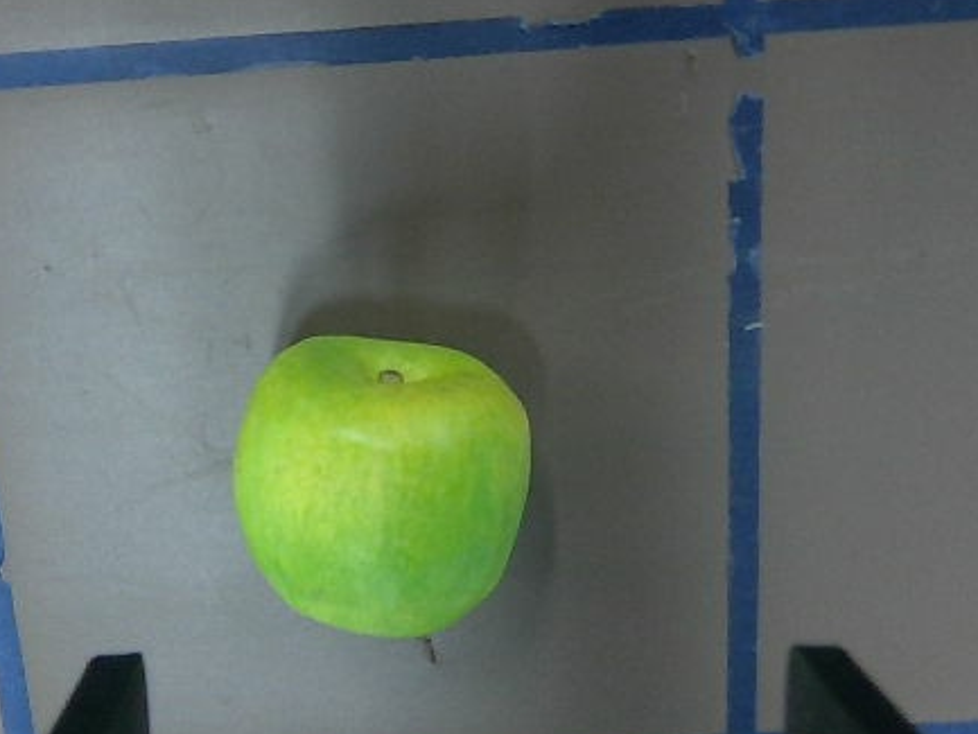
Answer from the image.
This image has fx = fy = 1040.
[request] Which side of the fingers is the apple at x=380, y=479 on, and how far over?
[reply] 1.2 cm to the left
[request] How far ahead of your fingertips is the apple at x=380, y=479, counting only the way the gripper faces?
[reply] 8.8 cm
